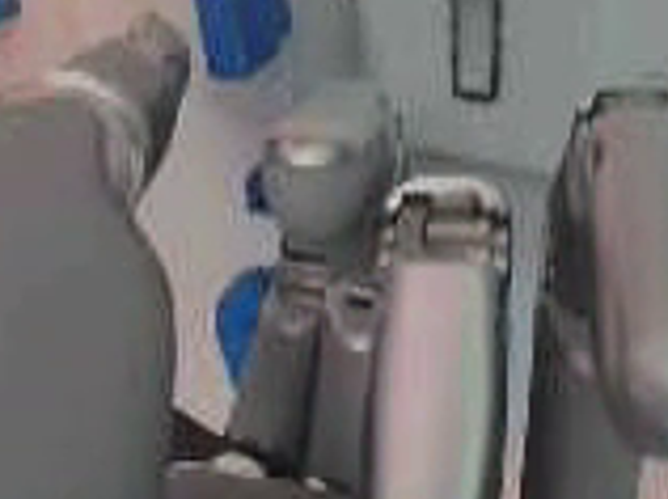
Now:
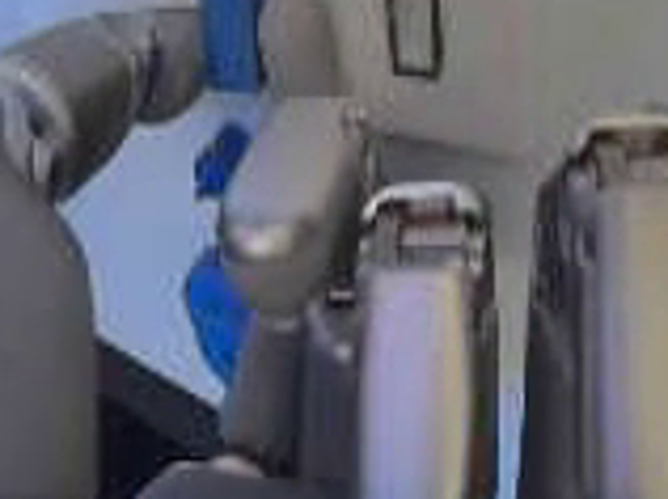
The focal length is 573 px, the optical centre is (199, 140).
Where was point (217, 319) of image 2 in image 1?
[245, 338]
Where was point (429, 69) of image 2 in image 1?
[485, 94]
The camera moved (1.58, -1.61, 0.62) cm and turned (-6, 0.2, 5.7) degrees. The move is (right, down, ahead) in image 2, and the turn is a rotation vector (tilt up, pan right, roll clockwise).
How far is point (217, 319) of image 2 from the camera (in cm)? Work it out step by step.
In image 1: (245, 338)
Lens distortion: too large to triangulate
Depth by eye ≈ 20.4 cm
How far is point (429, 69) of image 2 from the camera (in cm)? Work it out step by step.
In image 1: (485, 94)
Lens distortion: too large to triangulate
Depth by eye ≈ 11.8 cm
